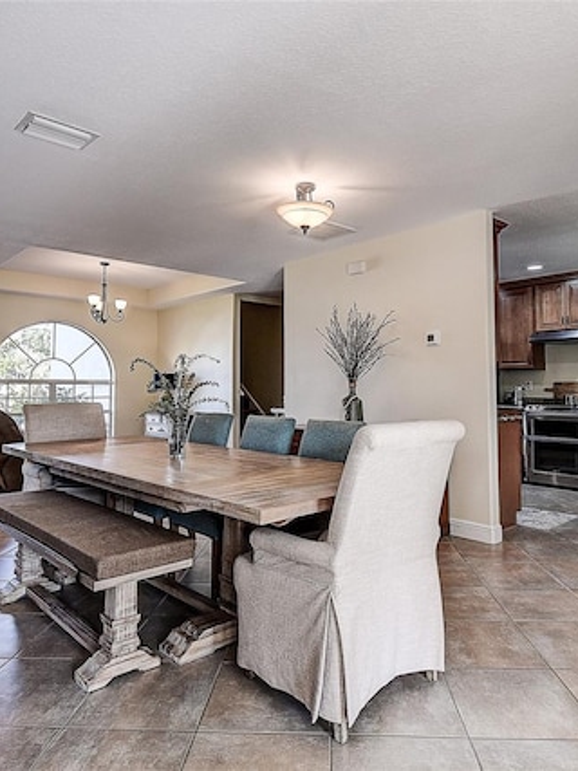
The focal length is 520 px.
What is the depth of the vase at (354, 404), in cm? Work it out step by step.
Edge pixels: (351, 380), (355, 422)
Real size ≈ 34.9 cm
Apparent size = √((355 − 351)² + (422 − 380)²) = 42 px
Distance from the camera = focal length × real size ÷ apparent size = 520 × 34.9 ÷ 42 = 432.1 cm
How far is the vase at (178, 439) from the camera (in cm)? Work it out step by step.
Edge pixels: (179, 418), (176, 460)
Real size ≈ 21.9 cm
Apparent size = √((179 − 176)² + (460 − 418)²) = 42 px
Distance from the camera = focal length × real size ÷ apparent size = 520 × 21.9 ÷ 42 = 271.1 cm
